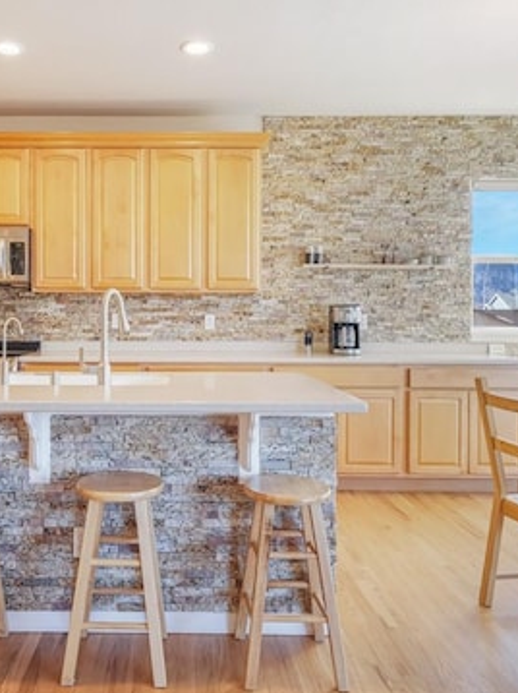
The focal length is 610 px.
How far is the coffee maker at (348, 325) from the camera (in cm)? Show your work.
Endpoints: (345, 303), (345, 354)
Actual size ≈ 35.6 cm
Apparent size = 354 − 303 = 51 px
Distance from the camera = focal length × actual size / apparent size = 610 × 35.6 / 51 = 425.8 cm
